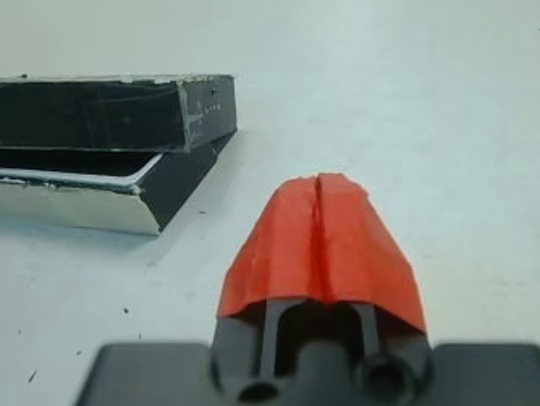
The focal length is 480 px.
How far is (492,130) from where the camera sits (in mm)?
170

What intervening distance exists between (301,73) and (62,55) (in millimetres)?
193

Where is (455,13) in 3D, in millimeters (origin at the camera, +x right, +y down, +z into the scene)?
(96, -98, 248)

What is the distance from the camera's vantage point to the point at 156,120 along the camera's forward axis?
7.06 inches

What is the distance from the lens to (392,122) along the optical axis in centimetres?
19.1

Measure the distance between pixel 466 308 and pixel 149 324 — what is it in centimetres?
9.2

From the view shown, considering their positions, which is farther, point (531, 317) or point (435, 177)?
point (435, 177)

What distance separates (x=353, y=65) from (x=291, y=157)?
0.07m

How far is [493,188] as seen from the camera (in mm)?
148

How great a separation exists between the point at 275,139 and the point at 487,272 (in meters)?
0.11

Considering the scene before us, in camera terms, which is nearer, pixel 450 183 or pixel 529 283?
pixel 529 283

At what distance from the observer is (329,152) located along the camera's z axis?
7.36 inches

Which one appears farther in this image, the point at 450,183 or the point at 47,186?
the point at 47,186

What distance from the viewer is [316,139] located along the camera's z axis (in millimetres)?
196

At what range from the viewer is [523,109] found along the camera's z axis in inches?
6.89

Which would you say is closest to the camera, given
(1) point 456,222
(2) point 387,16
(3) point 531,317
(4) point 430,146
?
(3) point 531,317

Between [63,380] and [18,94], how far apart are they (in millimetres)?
114

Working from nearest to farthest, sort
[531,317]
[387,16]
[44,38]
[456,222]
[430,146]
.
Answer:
[531,317]
[456,222]
[430,146]
[387,16]
[44,38]

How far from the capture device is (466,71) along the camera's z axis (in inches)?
8.00

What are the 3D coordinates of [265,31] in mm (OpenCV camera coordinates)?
(-2, -101, 293)

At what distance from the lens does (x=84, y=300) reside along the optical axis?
0.16 metres

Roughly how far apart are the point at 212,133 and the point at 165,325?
0.270 feet

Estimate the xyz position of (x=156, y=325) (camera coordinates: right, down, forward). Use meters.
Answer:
(-0.034, 0.037, 0.147)
